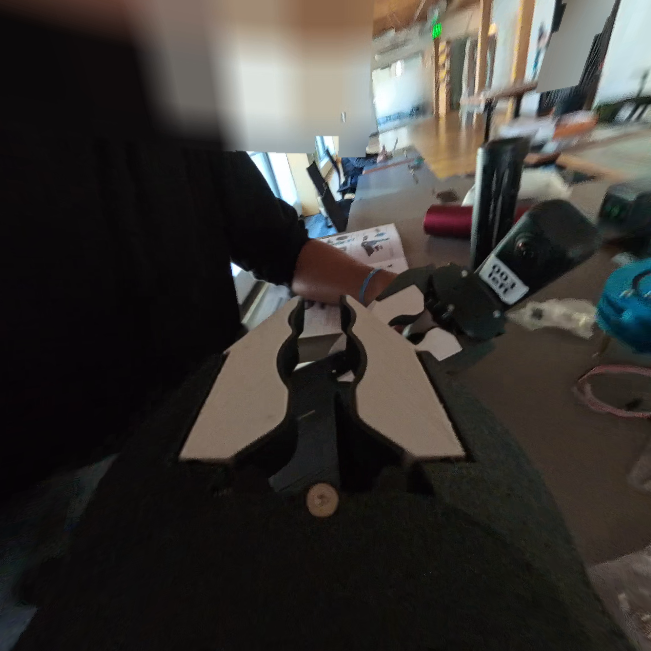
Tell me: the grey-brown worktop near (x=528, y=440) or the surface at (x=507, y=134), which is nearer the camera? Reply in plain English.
Of the grey-brown worktop near (x=528, y=440) and the surface at (x=507, y=134), the shallower in depth is the grey-brown worktop near (x=528, y=440).

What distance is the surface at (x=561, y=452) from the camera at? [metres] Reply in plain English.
Along the camera's viewing axis, the surface at (x=561, y=452) is 0.221 metres out.

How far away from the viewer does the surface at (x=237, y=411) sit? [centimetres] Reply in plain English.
The z-distance from the camera to the surface at (x=237, y=411) is 7.4 centimetres.

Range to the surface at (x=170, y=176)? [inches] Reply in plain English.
The surface at (x=170, y=176) is at a depth of 11.3 inches.

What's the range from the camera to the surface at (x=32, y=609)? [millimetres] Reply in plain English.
The distance between the lens and the surface at (x=32, y=609) is 174 millimetres.

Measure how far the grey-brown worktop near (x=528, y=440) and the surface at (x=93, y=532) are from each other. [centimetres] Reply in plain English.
The estimated distance from the surface at (x=93, y=532) to the grey-brown worktop near (x=528, y=440) is 28.9 centimetres.

